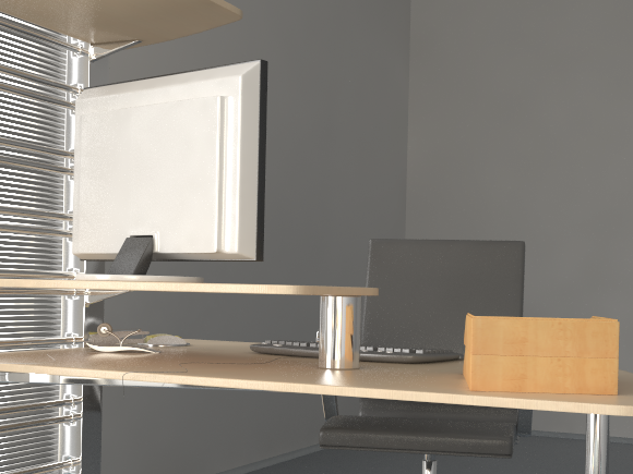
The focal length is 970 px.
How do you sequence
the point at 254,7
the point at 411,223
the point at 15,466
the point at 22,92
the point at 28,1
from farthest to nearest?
the point at 411,223 → the point at 254,7 → the point at 15,466 → the point at 22,92 → the point at 28,1

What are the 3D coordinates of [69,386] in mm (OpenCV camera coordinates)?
(-597, 364, 2374)

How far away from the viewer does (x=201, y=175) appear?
1843mm

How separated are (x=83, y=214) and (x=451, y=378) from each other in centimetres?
87

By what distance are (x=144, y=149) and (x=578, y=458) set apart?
385cm

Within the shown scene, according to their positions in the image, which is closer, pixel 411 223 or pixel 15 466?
pixel 15 466

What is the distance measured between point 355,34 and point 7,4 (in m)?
3.81

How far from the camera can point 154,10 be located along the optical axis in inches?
81.9

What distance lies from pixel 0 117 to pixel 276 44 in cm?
184

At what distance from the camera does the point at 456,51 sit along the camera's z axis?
633 centimetres

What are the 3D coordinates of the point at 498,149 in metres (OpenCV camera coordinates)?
(1.16, -0.56, 6.16)

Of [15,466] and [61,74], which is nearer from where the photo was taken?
[15,466]

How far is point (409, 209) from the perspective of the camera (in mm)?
6409

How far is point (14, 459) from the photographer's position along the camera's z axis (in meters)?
3.42

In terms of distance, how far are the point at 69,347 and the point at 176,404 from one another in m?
1.81

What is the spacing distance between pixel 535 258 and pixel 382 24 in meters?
1.74

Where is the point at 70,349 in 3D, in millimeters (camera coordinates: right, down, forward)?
(-565, 260, 2262)

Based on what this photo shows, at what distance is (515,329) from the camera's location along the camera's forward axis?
1.47 m

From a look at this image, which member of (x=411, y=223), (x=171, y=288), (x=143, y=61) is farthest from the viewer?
(x=411, y=223)

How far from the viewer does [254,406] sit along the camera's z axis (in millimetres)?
4703

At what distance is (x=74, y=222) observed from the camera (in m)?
2.10

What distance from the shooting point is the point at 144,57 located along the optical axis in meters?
3.98

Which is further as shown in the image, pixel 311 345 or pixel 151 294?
pixel 151 294
